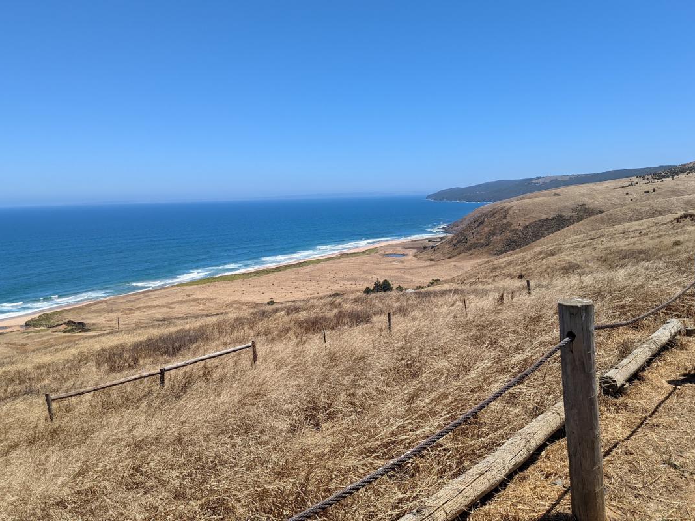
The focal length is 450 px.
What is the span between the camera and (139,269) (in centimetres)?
7219

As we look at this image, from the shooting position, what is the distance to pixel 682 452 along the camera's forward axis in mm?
4109

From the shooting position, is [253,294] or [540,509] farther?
[253,294]

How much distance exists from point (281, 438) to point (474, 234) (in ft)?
217

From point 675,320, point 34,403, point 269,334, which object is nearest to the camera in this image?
point 675,320

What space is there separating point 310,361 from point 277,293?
126 feet

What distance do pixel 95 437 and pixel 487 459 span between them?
6.05 m

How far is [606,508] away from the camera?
349cm

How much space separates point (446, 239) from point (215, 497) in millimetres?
71961

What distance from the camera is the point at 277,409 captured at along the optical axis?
617cm

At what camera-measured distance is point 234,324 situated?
2010 cm

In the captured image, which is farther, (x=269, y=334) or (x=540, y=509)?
(x=269, y=334)

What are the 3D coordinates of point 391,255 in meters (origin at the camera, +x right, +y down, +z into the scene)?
(7.35, -0.77, 73.51)

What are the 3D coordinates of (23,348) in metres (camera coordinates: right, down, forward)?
(-21.87, 5.94, 30.90)

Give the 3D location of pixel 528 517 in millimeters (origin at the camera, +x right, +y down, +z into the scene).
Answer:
(1418, 2011, 3461)

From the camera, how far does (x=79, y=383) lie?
42.8ft

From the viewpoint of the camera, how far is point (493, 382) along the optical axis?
18.8 ft

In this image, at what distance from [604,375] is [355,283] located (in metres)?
44.8

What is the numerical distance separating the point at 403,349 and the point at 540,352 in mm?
2356

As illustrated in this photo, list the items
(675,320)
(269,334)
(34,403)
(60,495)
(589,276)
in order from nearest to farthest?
(60,495) < (675,320) < (34,403) < (589,276) < (269,334)

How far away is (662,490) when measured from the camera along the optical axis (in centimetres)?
364

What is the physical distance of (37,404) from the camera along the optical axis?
10409 mm

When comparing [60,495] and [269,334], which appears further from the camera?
[269,334]
